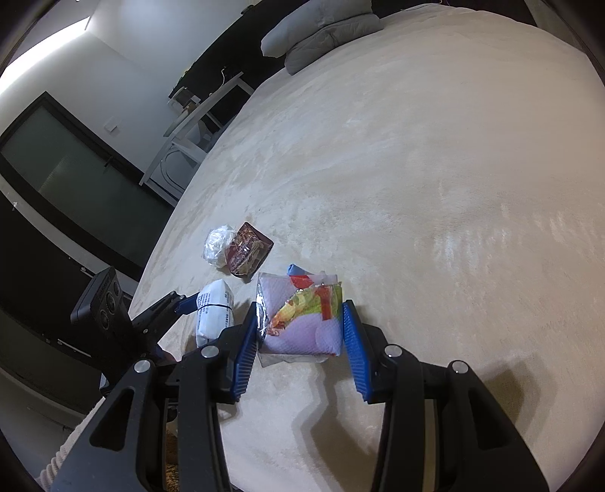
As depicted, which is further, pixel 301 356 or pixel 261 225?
pixel 261 225

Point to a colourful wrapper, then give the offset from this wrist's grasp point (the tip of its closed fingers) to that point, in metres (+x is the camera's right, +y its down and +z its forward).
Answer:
[303, 318], offset (0.000, -0.006, -0.027)

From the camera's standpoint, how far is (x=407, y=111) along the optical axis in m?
0.238

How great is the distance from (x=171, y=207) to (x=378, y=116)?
5.359 feet

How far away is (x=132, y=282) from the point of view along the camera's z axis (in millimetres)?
1201

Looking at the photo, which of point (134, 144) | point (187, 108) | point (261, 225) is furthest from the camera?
point (134, 144)

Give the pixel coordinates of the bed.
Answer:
[416,170]

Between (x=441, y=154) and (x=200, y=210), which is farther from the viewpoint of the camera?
(x=200, y=210)

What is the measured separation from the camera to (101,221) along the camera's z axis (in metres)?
1.097

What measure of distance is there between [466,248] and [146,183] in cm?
162.2

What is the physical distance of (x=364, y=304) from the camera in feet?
0.534

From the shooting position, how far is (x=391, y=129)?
0.240 m

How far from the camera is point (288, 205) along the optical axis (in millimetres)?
296

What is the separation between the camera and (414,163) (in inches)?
7.66

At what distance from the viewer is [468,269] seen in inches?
4.85

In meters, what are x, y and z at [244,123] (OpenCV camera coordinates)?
(-0.233, -0.541, 0.863)

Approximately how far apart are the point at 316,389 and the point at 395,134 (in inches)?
10.67

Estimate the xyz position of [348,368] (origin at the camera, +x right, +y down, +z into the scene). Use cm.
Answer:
(3.4, 8.1, 14.3)

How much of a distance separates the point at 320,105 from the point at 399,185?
337 mm
